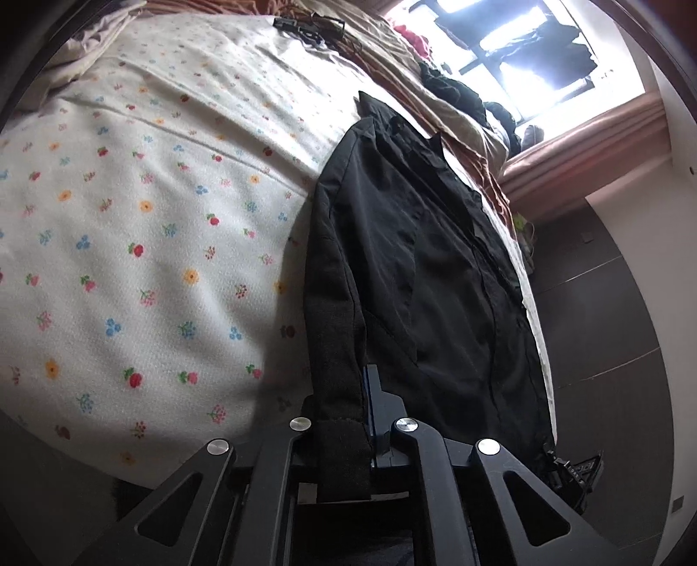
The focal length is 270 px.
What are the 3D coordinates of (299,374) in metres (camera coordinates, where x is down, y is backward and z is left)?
(0.035, -0.124, 0.025)

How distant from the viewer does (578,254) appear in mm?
1400

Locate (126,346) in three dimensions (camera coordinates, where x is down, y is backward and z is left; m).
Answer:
(0.016, -0.072, 0.083)

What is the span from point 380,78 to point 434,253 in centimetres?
71.3

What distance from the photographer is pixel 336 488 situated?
2.46 inches

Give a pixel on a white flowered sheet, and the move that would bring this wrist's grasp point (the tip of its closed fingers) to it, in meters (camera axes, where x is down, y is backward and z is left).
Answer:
(144, 244), offset (-0.060, 0.042, 0.089)

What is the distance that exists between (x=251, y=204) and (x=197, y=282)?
0.062 m

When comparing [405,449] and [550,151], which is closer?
[405,449]

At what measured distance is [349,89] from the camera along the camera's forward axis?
1.343ft

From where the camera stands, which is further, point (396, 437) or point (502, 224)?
point (502, 224)

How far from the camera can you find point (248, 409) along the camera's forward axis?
0.100 m

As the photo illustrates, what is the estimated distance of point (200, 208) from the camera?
115mm

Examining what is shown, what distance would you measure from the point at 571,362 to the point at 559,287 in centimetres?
55.0

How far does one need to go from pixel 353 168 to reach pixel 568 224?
2.211m

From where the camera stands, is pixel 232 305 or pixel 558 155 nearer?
pixel 232 305

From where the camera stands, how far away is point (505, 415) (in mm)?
272

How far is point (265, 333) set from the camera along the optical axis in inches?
4.72

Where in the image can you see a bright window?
[527,81]

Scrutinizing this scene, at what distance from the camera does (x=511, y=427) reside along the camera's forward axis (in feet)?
0.901

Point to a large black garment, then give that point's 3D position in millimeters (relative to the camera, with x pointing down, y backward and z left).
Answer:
(418, 279), at (-20, -224, -58)
